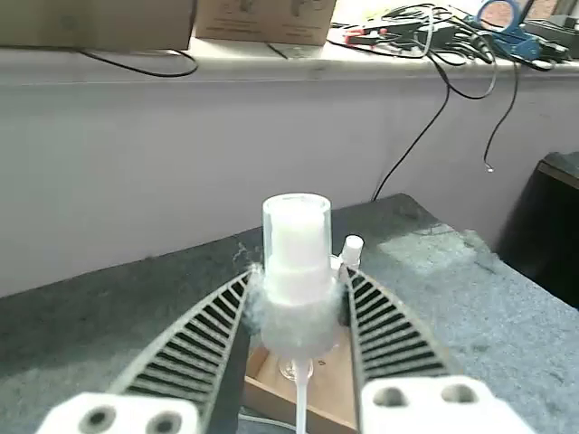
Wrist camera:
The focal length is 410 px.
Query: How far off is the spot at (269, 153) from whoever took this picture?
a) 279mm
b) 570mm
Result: b
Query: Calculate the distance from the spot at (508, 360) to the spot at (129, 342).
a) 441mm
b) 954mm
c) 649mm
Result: a
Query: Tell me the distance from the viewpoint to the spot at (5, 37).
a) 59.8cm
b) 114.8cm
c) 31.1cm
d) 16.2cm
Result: c
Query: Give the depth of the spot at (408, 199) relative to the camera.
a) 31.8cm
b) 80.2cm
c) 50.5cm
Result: b
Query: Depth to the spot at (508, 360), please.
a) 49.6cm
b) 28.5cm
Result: a
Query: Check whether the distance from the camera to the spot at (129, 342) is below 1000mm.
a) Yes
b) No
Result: a
